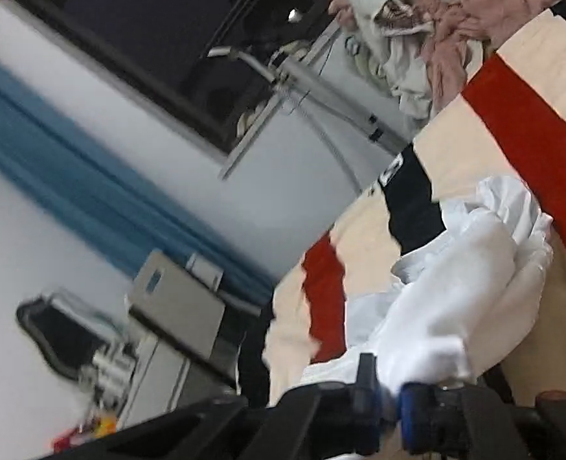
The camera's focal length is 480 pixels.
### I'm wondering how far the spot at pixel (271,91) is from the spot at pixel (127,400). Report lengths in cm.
approx. 131.7 cm

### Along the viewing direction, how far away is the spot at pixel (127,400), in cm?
approx. 147.2 cm

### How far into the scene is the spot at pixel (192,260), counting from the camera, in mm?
approx. 2199 mm

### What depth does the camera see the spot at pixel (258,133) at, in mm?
approx. 2021 mm

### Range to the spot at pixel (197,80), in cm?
approx. 207.4 cm

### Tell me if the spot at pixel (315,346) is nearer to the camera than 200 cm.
yes

